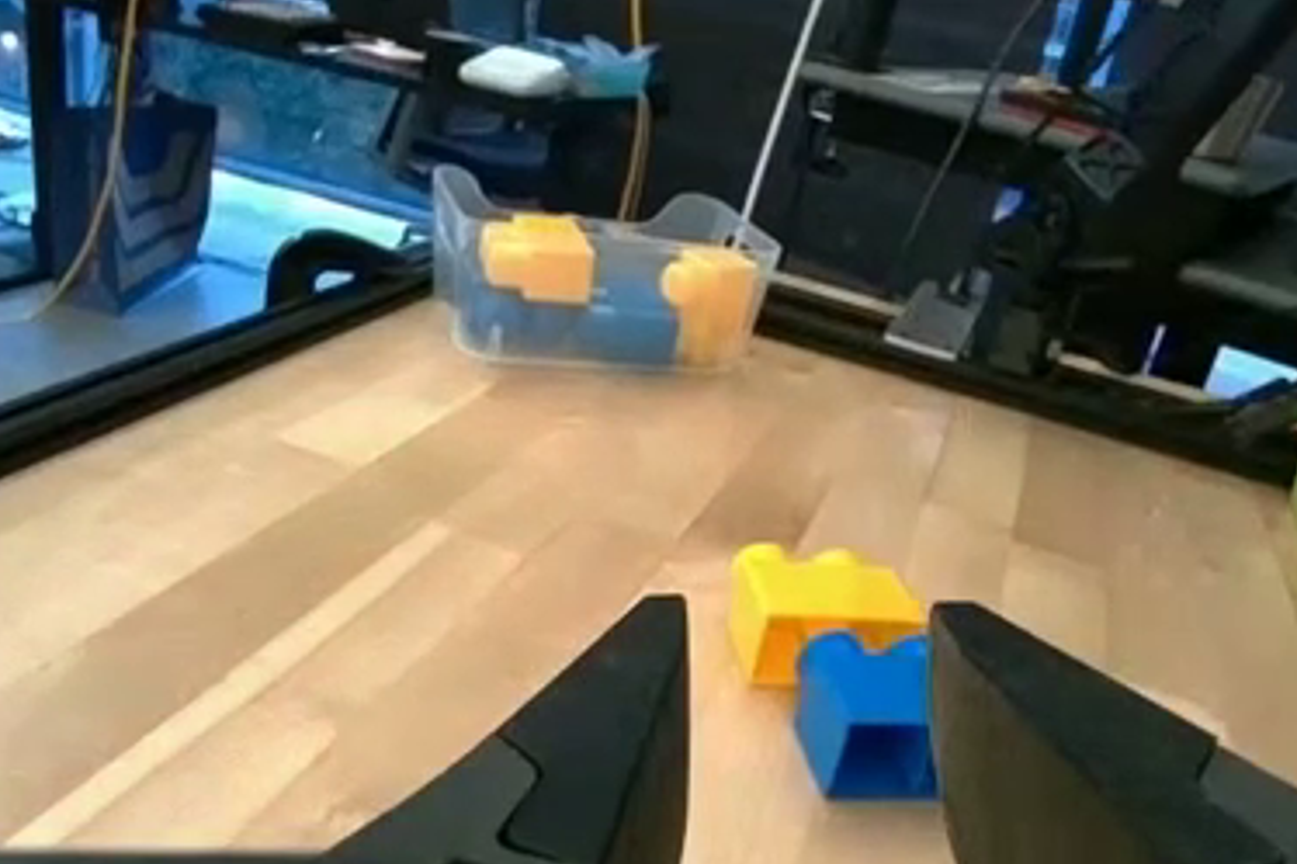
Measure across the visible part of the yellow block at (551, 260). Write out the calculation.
True size ≈ 5.9 cm
Endpoints: (483, 260), (591, 260)
Apparent size = 591 - 483 = 108 px
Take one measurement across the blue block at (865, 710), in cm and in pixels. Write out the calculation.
True size ≈ 4.6 cm
Endpoints: (865, 654), (865, 796)
Apparent size = 796 - 654 = 142 px
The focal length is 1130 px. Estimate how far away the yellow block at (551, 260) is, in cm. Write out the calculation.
Distance from the camera = focal length * true size / apparent size = 1130 * 5.9 / 108 = 61.7 cm
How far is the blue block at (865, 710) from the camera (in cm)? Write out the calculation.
Distance from the camera = focal length * true size / apparent size = 1130 * 4.6 / 142 = 36.6 cm
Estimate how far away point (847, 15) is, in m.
1.155
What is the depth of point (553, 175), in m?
2.435
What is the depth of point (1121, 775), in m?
0.070
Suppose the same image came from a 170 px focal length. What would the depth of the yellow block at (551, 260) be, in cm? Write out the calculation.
Distance from the camera = focal length * true size / apparent size = 170 * 5.9 / 108 = 9.3 cm
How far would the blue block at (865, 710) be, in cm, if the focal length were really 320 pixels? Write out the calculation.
Distance from the camera = focal length * true size / apparent size = 320 * 4.6 / 142 = 10.4 cm
